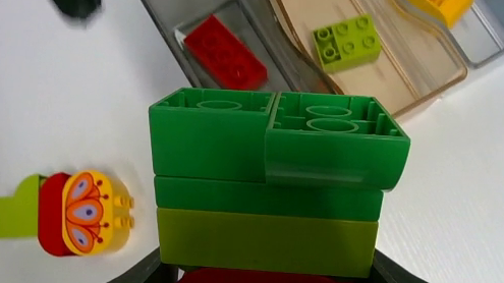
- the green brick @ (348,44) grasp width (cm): 3.4
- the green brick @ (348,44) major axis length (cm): 4.8
